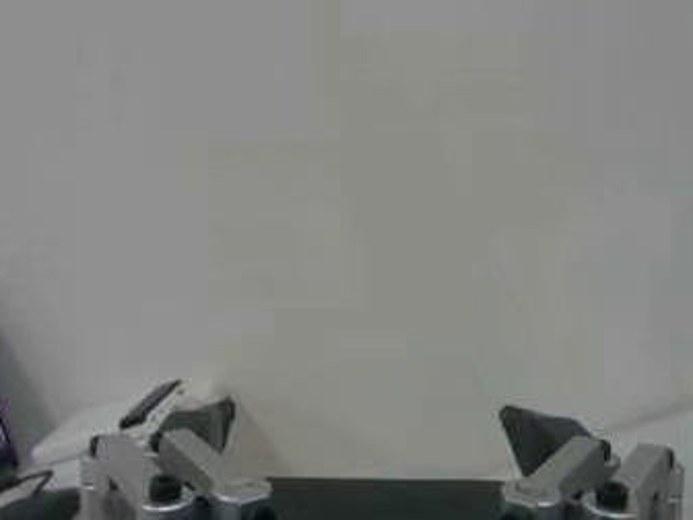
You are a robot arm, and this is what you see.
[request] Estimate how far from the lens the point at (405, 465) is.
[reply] Roughly 73.4 centimeters
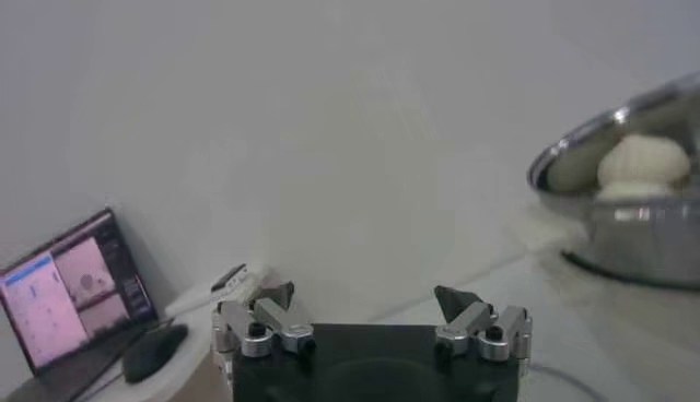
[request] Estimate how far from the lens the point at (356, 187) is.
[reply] Roughly 66.1 centimeters
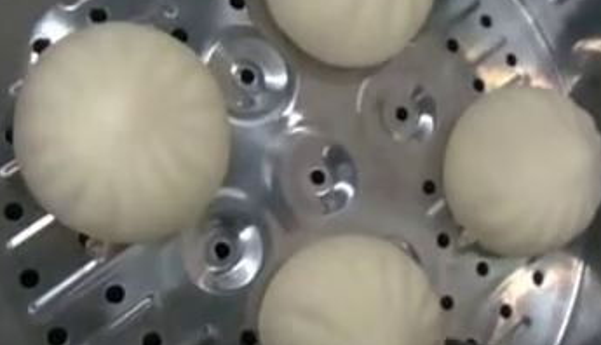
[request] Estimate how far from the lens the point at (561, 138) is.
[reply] Roughly 23.6 centimeters
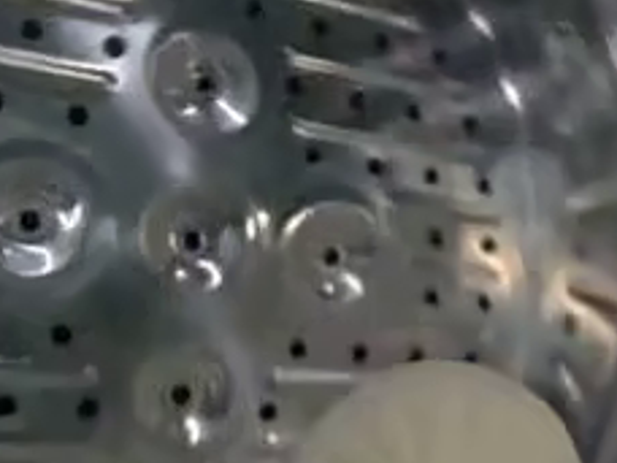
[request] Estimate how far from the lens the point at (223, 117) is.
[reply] Roughly 31.2 centimeters
